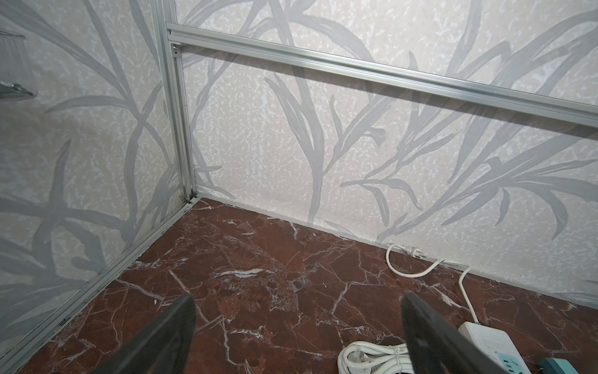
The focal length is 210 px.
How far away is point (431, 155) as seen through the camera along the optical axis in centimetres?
48.3

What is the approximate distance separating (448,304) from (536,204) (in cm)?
29.7

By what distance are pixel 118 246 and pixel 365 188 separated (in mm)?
613

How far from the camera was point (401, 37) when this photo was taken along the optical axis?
39.9 centimetres

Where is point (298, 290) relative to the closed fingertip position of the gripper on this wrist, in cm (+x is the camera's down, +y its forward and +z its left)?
(15.3, 34.4, -0.2)

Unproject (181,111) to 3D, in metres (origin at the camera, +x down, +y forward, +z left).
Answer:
(-0.181, 0.544, 0.301)

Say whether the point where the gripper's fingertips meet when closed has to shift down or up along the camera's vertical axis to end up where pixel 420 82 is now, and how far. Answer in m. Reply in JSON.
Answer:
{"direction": "up", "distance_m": 0.237}

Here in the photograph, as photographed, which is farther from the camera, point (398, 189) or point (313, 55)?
point (398, 189)

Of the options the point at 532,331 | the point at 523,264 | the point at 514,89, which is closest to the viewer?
the point at 514,89

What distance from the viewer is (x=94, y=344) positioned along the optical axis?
0.32 m

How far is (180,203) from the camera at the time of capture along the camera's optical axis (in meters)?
0.66

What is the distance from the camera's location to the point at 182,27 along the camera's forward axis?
44.8 centimetres

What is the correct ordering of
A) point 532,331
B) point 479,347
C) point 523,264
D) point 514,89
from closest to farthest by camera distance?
point 479,347
point 514,89
point 532,331
point 523,264

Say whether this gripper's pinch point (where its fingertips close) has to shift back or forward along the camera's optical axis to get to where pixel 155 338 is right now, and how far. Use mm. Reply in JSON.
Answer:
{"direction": "back", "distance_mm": 24}

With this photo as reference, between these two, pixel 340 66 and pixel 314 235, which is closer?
pixel 340 66

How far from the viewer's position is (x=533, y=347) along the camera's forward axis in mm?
414

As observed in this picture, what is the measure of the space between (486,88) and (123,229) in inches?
31.27

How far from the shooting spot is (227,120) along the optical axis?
55.0 cm

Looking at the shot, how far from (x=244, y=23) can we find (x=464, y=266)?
778 millimetres

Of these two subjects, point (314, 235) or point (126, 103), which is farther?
point (314, 235)

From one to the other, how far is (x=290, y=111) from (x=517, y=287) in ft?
2.32

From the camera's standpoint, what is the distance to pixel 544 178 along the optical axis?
0.45 meters

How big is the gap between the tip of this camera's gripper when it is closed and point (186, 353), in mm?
49

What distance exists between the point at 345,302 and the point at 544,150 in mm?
501

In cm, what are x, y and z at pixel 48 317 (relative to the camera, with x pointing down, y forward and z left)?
(21.7, 36.9, 43.9)

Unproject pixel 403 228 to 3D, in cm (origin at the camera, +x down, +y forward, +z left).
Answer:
(11.0, 58.0, -29.0)

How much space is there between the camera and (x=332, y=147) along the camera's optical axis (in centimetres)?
52.5
